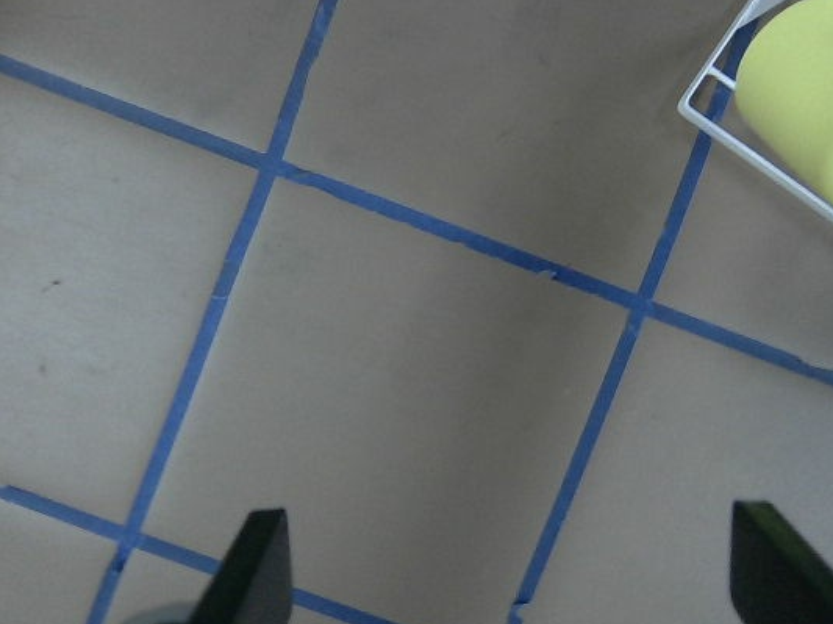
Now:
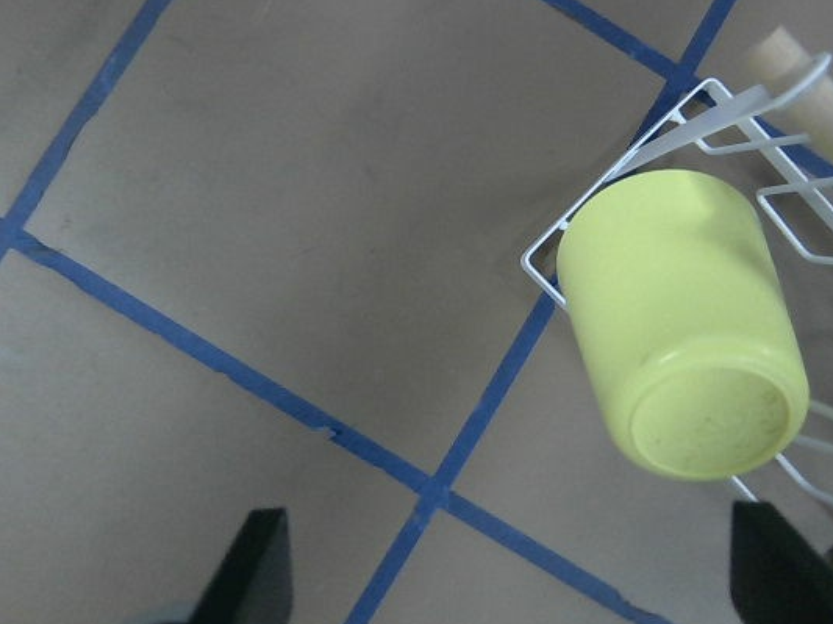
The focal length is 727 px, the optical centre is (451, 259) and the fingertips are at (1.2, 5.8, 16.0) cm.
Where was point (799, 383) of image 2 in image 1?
out of view
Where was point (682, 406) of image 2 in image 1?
out of view
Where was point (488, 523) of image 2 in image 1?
[686, 321]
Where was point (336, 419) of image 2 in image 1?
[554, 263]
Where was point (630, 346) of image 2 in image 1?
[831, 122]
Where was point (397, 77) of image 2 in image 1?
out of view
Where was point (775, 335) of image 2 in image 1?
out of view
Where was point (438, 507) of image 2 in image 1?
[645, 316]
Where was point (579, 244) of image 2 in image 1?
[764, 62]
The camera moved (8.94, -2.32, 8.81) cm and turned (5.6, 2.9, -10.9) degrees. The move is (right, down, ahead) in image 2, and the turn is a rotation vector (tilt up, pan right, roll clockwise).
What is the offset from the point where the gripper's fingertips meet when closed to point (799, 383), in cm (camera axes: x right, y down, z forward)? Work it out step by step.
Same point in image 1: out of view, so can't triangulate
Depth ≈ 20.1 cm
Right of the camera = (x − centre x) × depth ÷ focal length = (799 − 451) × 20.1 ÷ 727 = 9.6 cm
Down from the camera = (y − centre y) × depth ÷ focal length = (383 − 259) × 20.1 ÷ 727 = 3.4 cm
Offset = (right, down, depth) − fingertips = (9.6, 3.4, 20.1) − (1.2, 5.8, 16.0) = (8.4, -2.4, 4.1) cm
Between the fingers? no
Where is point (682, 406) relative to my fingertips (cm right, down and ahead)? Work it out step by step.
Same point in image 1: out of view, so can't triangulate
Depth ≈ 20.4 cm
Right of the camera = (x − centre x) × depth ÷ focal length = (682 − 451) × 20.4 ÷ 727 = 6.5 cm
Down from the camera = (y − centre y) × depth ÷ focal length = (406 − 259) × 20.4 ÷ 727 = 4.1 cm
Offset = (right, down, depth) − fingertips = (6.5, 4.1, 20.4) − (1.2, 5.8, 16.0) = (5.3, -1.7, 4.4) cm
Between the fingers? no
